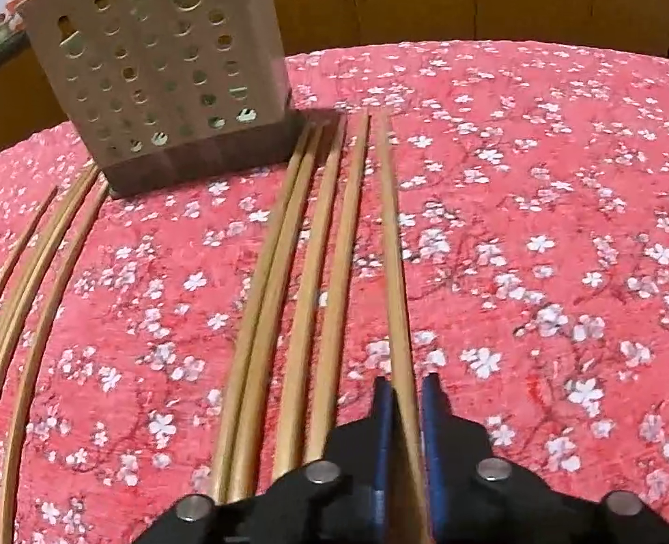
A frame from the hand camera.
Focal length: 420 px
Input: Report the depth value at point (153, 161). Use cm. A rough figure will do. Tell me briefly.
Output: Depth: 22 cm.
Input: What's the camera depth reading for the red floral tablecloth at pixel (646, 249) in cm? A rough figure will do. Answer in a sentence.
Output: The red floral tablecloth at pixel (646, 249) sits about 14 cm away.
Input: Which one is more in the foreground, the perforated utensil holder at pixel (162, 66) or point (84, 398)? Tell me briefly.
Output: point (84, 398)
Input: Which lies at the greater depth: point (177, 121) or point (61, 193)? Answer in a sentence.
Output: Point (61, 193) lies farther out.
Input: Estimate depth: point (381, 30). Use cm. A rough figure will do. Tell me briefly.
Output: Depth: 117 cm.
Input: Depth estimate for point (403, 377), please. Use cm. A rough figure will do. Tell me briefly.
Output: Maybe 13 cm.
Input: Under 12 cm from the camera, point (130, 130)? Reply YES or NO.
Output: NO
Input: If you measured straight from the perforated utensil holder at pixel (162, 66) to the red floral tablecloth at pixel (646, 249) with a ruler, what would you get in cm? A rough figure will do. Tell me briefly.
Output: Approximately 24 cm.
